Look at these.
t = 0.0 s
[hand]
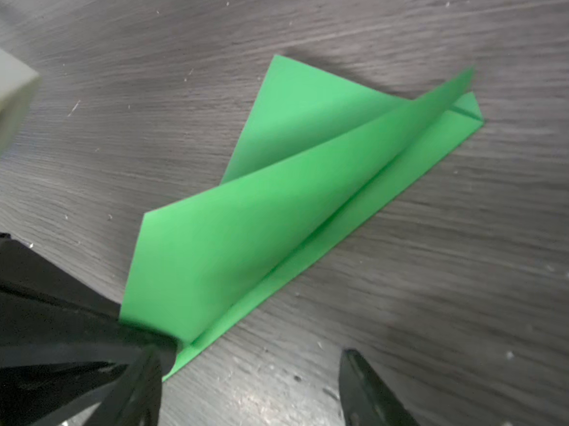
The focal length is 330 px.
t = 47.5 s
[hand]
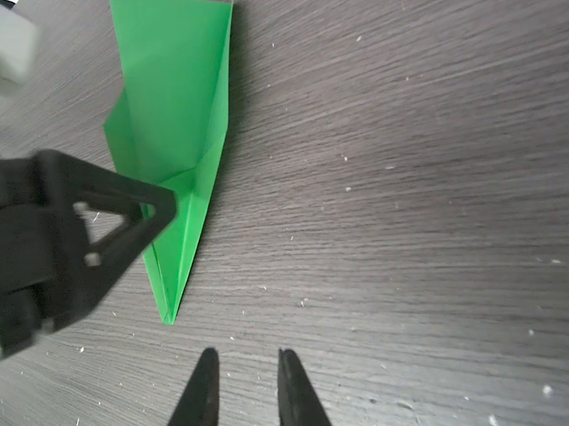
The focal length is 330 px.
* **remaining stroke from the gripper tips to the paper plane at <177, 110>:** 14.6 cm
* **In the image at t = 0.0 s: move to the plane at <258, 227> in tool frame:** Right by 0.4 cm, up by 2.5 cm, forward by 2.8 cm
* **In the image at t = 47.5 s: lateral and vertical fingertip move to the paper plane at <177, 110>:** Left by 4.5 cm, up by 2.9 cm
